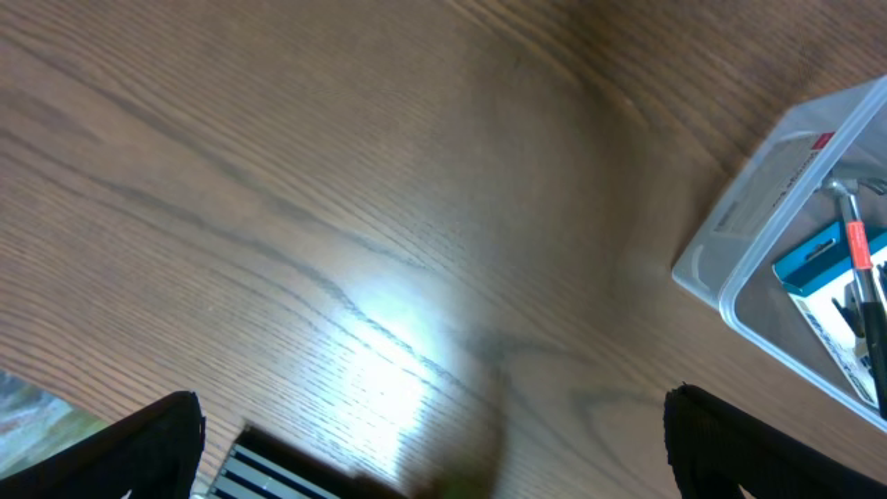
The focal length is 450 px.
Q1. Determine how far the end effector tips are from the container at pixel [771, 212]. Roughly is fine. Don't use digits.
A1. Two hundred seventy millimetres

